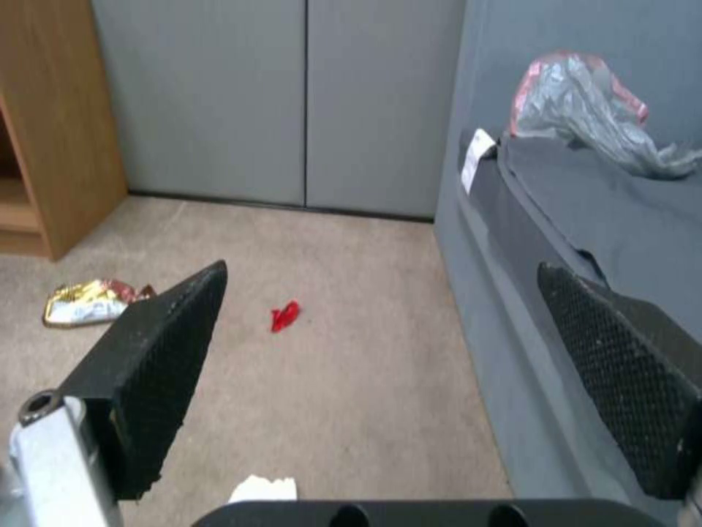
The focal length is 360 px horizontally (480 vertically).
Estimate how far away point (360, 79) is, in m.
1.024
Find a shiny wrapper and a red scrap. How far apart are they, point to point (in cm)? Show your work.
Shiny wrapper: pixel (99, 301), depth ≈ 73.2 cm
Red scrap: pixel (284, 317), depth ≈ 80.2 cm
Gap across the image ≈ 37.2 cm
Depth gap = 80.2 - 73.2 = 7.0 cm
Straight-line distance = √(gap across the image² + depth gap²) = √(37.2² + 7.0²) = 37.9 cm
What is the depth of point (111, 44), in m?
0.998
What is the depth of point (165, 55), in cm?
101.0
